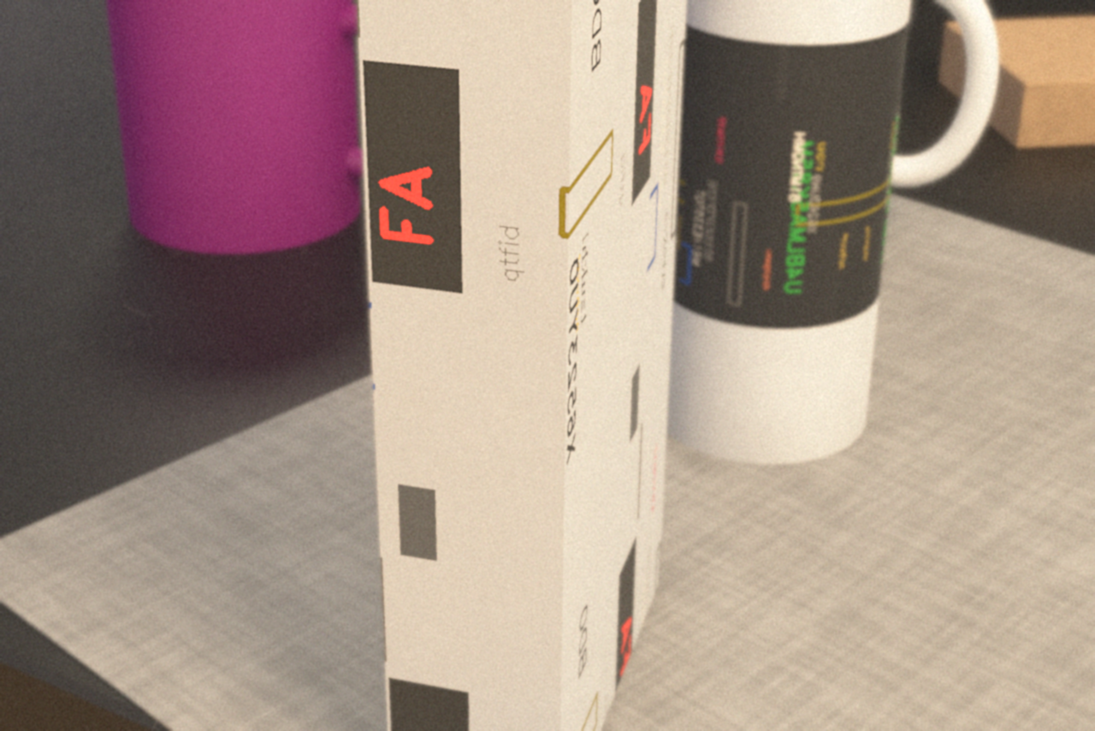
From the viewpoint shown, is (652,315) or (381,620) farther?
(381,620)

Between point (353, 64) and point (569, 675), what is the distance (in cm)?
32.5

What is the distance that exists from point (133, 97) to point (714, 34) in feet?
0.776

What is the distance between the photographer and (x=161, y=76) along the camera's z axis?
557mm

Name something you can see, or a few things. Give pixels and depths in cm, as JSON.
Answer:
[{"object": "mug", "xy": [238, 120], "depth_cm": 56.0}]

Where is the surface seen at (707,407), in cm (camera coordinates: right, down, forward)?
(4.3, 1.1, 45.6)

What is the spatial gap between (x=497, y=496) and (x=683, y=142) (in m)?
0.161

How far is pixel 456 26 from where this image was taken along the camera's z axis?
0.262 m

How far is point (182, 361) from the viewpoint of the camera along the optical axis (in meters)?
0.510

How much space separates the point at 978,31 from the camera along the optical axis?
551mm

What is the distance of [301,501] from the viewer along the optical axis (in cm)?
43.9

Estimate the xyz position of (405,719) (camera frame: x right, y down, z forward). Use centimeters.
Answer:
(-2.7, 6.8, 32.8)

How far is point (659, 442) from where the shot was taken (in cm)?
38.2

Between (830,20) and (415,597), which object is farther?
(830,20)

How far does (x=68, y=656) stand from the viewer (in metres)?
0.382

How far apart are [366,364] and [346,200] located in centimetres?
10.8

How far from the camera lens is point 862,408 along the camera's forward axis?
46.8 centimetres

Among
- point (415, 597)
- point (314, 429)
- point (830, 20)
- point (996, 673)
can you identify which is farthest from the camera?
point (314, 429)
